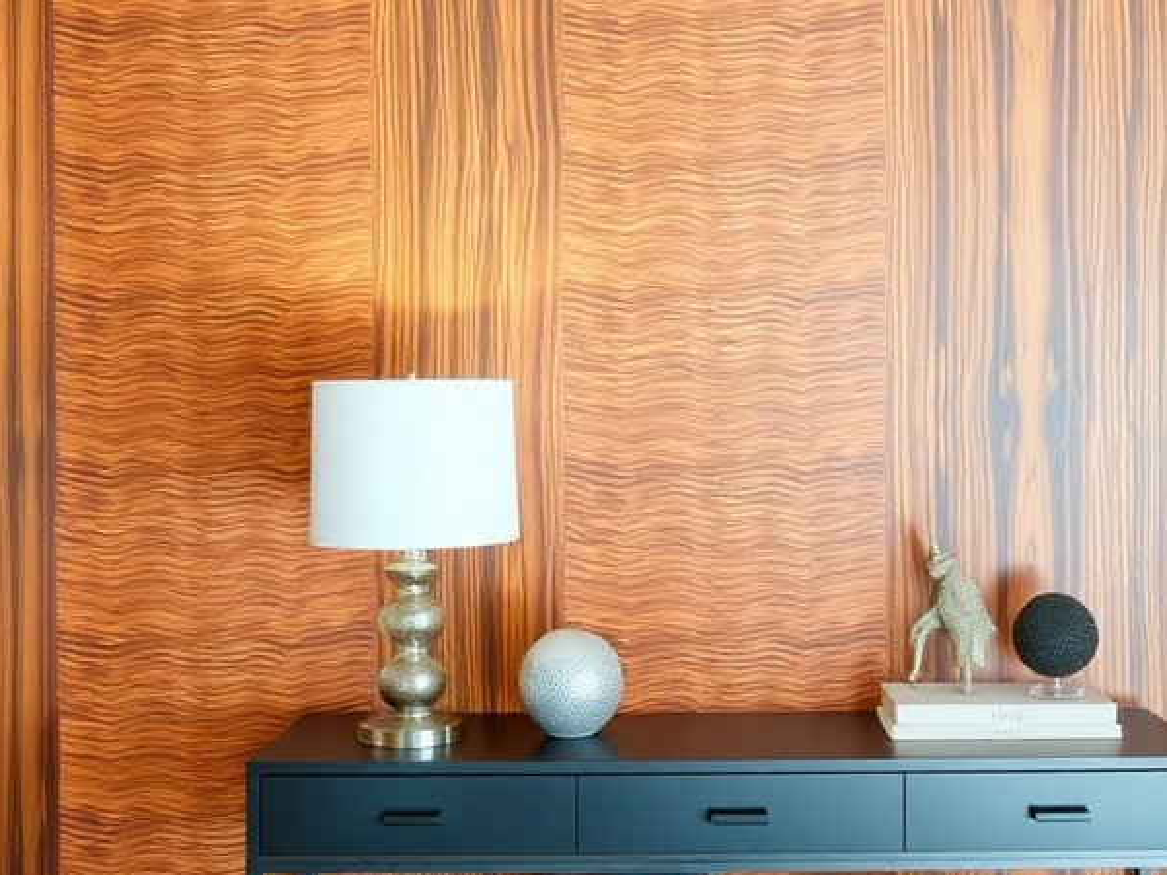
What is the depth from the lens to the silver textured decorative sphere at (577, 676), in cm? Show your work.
Edges: (571, 628), (571, 738)
Actual size across the line of sight ≈ 18.2 cm
Apparent size = 738 - 628 = 110 px
Focal length ≈ 1890 px
Depth = focal length × actual size / apparent size = 1890 × 18.2 / 110 = 312.7 cm
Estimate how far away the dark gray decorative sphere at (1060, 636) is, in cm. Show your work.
Edges: (1054, 592), (1054, 681)
Actual size across the line of sight ≈ 15.0 cm
Apparent size = 681 - 592 = 89 px
Depth = focal length × actual size / apparent size = 1890 × 15.0 / 89 = 318.5 cm
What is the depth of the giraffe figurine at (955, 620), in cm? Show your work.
Edges: (933, 539), (910, 683)
Actual size across the line of sight ≈ 24.8 cm
Apparent size = √((933 - 910)² + (683 - 539)²) = 146 px
Depth = focal length × actual size / apparent size = 1890 × 24.8 / 146 = 321.0 cm
